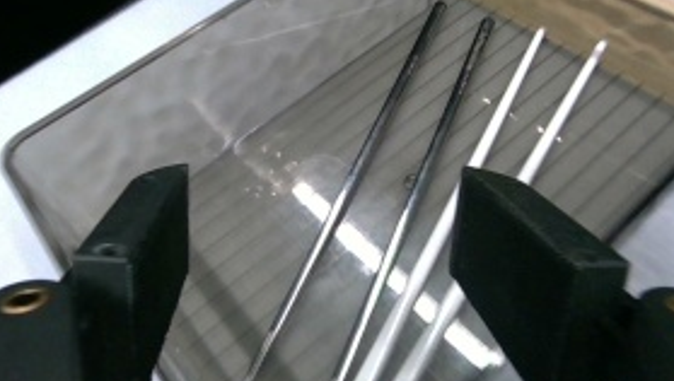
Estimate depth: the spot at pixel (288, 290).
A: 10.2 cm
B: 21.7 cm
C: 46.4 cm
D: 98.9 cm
B
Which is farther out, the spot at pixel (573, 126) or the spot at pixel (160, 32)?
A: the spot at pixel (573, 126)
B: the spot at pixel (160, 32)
B
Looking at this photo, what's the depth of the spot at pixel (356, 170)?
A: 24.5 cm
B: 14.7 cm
A
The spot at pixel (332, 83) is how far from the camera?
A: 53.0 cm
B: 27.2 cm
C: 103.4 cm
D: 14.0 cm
B
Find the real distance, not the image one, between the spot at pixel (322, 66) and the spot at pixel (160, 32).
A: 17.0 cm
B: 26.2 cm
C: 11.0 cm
C
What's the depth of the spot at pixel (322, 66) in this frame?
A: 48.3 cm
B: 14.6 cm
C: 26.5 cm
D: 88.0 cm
C
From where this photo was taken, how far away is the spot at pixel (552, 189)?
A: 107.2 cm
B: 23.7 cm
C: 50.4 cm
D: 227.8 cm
B
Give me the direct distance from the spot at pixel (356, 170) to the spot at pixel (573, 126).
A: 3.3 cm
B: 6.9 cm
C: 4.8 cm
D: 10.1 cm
D
